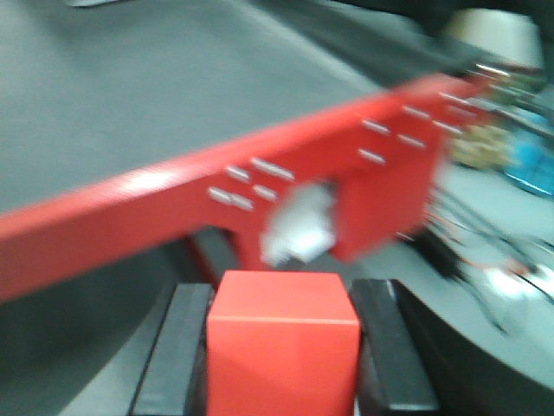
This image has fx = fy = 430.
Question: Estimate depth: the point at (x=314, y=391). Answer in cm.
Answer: ~10.0 centimetres.

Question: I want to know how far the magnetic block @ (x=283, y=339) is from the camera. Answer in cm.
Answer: ~9.8 centimetres.

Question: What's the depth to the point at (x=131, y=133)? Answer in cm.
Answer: ~61.3 centimetres.

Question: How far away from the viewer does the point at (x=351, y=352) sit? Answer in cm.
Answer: ~9.7 centimetres.

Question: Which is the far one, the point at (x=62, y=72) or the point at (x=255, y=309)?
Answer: The point at (x=62, y=72).

